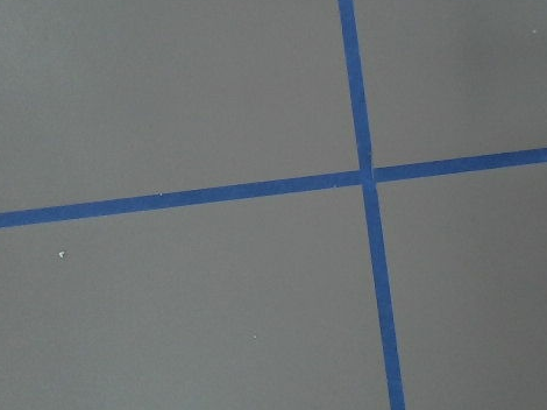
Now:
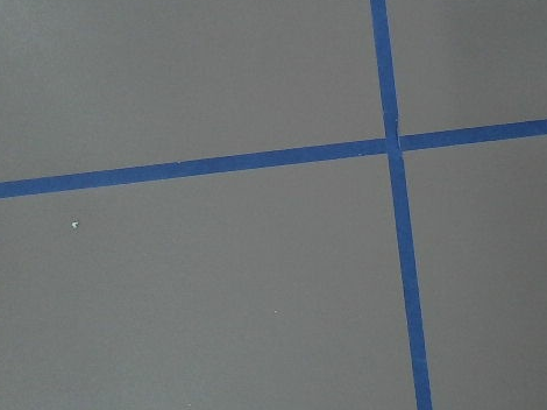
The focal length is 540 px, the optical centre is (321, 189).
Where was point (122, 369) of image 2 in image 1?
[108, 394]
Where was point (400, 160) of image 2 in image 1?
[374, 191]
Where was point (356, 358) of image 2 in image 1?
[333, 381]
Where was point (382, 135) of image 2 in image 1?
[356, 167]
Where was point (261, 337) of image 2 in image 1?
[241, 361]
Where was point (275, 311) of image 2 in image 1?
[254, 337]
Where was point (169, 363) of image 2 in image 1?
[153, 388]
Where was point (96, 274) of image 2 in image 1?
[82, 302]
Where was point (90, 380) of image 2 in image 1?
[77, 404]
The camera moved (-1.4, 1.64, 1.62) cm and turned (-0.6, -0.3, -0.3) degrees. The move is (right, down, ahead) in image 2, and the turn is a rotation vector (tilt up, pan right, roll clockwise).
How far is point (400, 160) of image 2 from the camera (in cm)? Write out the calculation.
In image 1: (374, 191)
Lens distortion: small
Corrected for the turn = (374, 191) rotated by (0.6, 0.3, 0.3) degrees = (377, 186)
Shift in y = 186 − 160 = 26 px
Pixels from centre = 186 − 189 = -3 px
Depth = (focal length × move down − pixels from centre × move ahead) / shift = (540 × 1.64 − (-3) × 1.62) / 26 = (885.6 − (-4.86)) / 26 = 890.46 / 26 = 34.2 cm
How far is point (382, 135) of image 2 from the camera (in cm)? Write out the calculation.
In image 1: (356, 167)
Lens distortion: small
Corrected for the turn = (356, 167) rotated by (0.6, 0.3, 0.3) degrees = (359, 162)
Shift in y = 162 − 135 = 27 px
Pixels from centre = 162 − 189 = -27 px
Depth = (focal length × move down − pixels from centre × move ahead) / shift = (540 × 1.64 − (-27) × 1.62) / 27 = (885.6 − (-43.74)) / 27 = 929.34 / 27 = 34.4 cm
